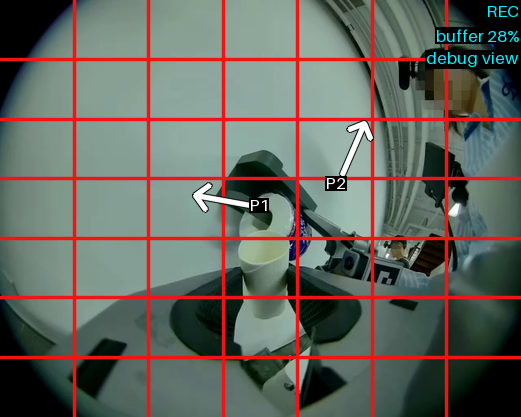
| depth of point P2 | 55 cm |
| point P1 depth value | 20 cm |
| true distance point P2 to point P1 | 99 cm |
